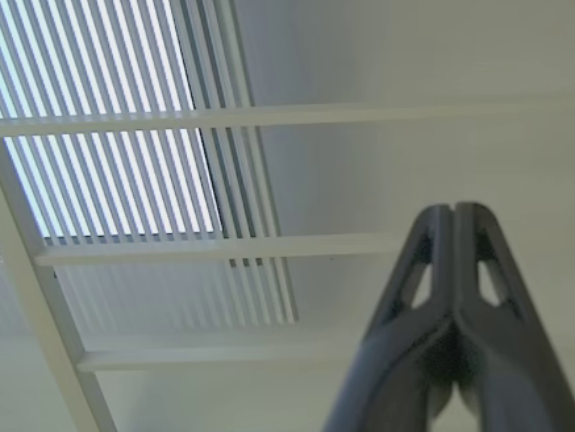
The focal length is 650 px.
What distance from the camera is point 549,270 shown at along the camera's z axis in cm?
110.6

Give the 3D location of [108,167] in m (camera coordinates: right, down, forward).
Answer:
(-0.276, -0.078, 1.104)

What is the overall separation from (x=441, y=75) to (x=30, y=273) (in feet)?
2.17

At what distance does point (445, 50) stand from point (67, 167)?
0.63m

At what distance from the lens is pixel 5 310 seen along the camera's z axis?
53.31 inches

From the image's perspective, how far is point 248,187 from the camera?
1105mm

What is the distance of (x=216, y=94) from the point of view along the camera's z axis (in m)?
1.01

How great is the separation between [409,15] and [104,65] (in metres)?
0.45

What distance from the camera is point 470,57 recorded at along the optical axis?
38.05 inches

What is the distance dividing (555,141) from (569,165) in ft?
0.18

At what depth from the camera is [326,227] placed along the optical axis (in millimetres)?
1178

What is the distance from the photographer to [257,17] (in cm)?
99.0

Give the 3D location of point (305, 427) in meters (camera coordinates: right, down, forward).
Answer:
(0.035, 0.357, 1.131)

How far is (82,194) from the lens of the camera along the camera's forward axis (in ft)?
3.73

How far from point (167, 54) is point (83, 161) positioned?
237mm

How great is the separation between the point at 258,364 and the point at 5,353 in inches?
19.48

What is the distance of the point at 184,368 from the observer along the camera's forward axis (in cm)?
116.6

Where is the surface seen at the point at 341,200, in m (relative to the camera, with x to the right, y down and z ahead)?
(0.097, -0.026, 1.151)
